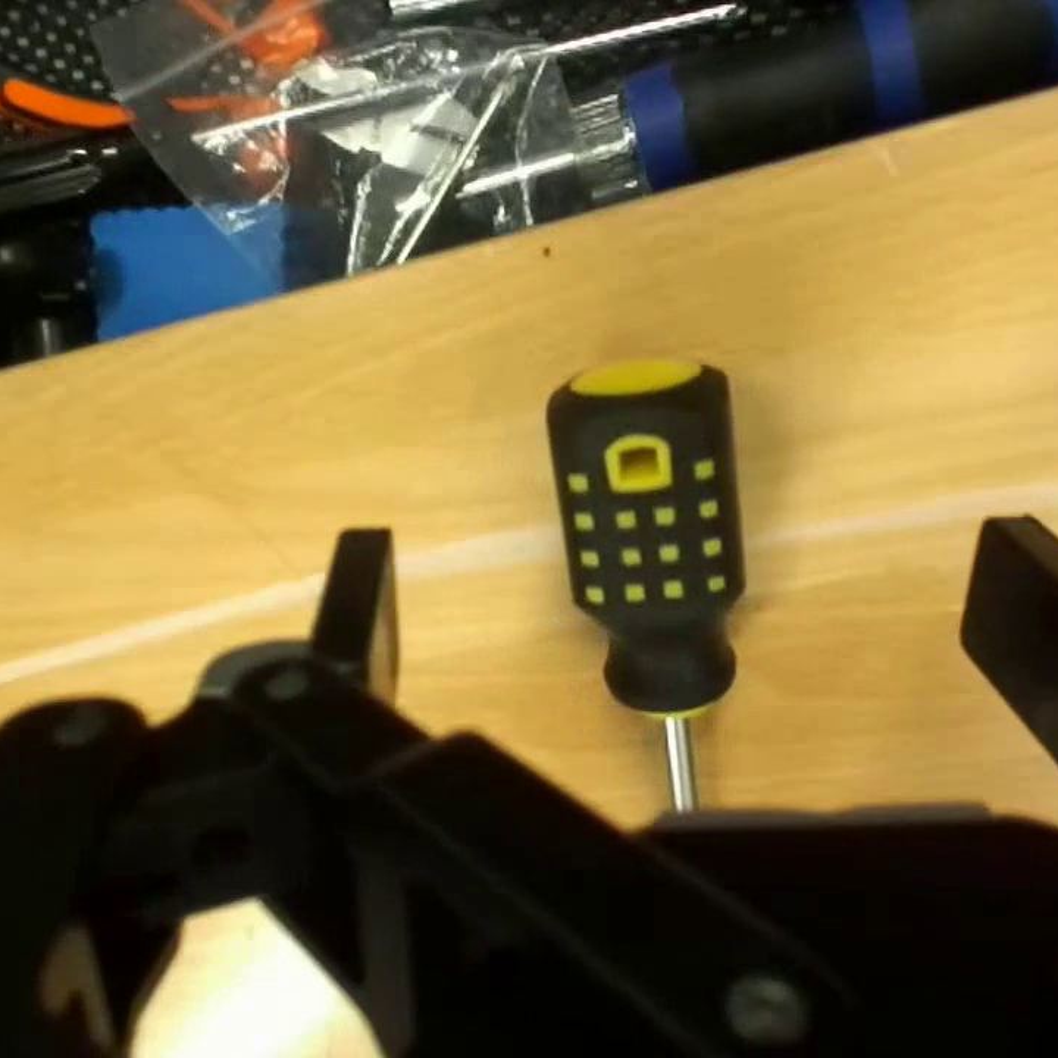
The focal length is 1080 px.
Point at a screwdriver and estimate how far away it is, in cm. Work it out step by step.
Location: (647, 531)
Edge pixels: (572, 594), (744, 578)
Apparent span = √((744 - 572)² + (594 - 578)²) = 173 px
True span ≈ 3.1 cm
Distance = focal length × true span / apparent span = 1080 × 3.1 / 173 = 19.4 cm
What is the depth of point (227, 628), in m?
0.24
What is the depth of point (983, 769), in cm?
21.5
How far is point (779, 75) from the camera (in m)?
0.28
